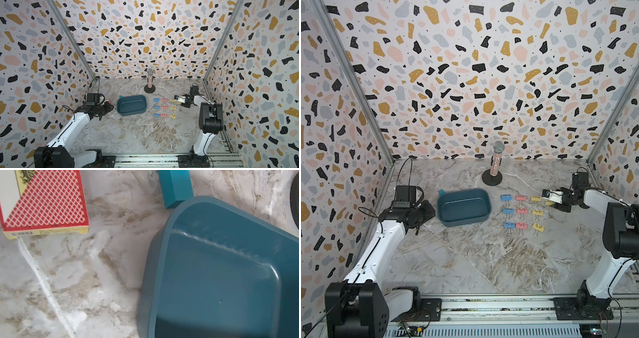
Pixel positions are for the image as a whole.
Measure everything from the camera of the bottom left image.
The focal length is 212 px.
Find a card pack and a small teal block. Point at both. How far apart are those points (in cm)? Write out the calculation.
Card pack: at (31, 170), depth ≈ 17.1 cm
Small teal block: at (173, 178), depth ≈ 22.5 cm
Gap across the image ≈ 11.8 cm
Depth gap = 22.5 − 17.1 = 5.4 cm
Total distance = √(gap across the image² + depth gap²) = √(11.8² + 5.4²) = 13.0 cm
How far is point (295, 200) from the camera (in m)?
0.340
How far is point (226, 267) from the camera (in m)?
0.281
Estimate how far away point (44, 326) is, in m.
0.191
